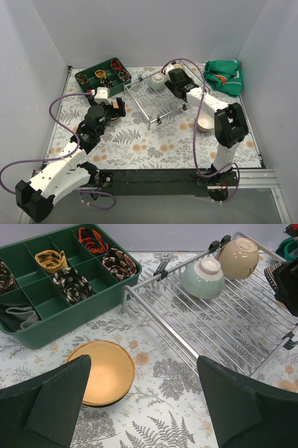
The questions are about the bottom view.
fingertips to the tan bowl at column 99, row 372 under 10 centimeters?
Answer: nope
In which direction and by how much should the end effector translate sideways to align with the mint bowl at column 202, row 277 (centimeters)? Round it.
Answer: right: 13 centimeters
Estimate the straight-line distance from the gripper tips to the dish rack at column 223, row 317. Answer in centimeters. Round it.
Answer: about 40 centimeters
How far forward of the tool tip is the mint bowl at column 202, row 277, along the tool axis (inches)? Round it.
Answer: about 12 inches
